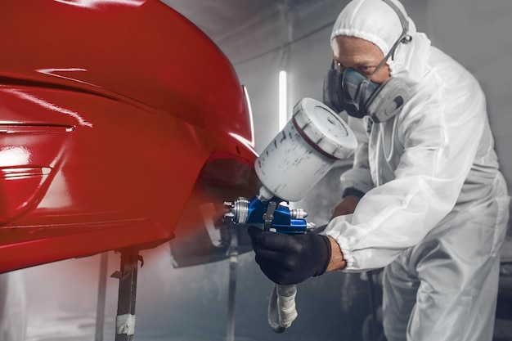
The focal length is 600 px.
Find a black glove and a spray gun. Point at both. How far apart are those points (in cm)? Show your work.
Black glove: pixel (290, 255), depth ≈ 89.7 cm
Spray gun: pixel (294, 183), depth ≈ 85.2 cm
Difference across the image ≈ 10.9 cm
Depth difference = 89.7 - 85.2 = 4.5 cm
Straight-line distance = sqrt(difference across the image^2 + depth difference^2) = sqrt(10.9^2 + 4.5^2) = 11.8 cm
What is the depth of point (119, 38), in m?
0.818
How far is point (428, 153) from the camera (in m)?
1.087
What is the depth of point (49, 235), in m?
0.748
